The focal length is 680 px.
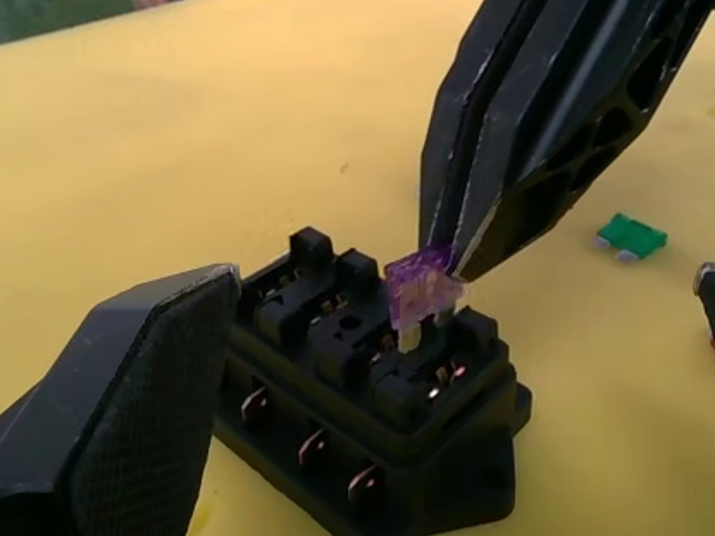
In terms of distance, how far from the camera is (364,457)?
0.427 feet

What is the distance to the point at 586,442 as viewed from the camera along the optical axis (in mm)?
147

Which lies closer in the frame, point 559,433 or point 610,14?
point 610,14

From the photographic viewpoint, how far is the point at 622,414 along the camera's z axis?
15.2cm

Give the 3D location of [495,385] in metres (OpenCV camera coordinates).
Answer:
(0.028, 0.023, 0.134)

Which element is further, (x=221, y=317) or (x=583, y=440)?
(x=583, y=440)

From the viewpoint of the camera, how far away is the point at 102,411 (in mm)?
65

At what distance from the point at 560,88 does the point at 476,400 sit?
2.41 inches

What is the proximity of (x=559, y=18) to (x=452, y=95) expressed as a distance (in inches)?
0.92

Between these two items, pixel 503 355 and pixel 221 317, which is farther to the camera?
pixel 503 355

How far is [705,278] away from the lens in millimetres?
95

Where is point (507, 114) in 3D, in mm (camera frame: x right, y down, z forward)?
(24, -25, 107)

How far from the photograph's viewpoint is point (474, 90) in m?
0.117

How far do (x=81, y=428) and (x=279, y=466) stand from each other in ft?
0.269

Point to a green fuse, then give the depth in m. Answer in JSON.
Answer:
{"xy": [633, 236], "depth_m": 0.208}

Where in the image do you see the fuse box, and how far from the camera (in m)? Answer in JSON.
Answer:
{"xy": [364, 405], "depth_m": 0.128}

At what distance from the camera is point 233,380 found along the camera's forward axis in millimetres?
155

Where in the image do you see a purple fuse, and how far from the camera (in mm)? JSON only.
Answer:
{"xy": [424, 290], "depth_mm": 123}

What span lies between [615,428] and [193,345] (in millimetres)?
104

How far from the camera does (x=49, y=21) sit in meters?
0.466
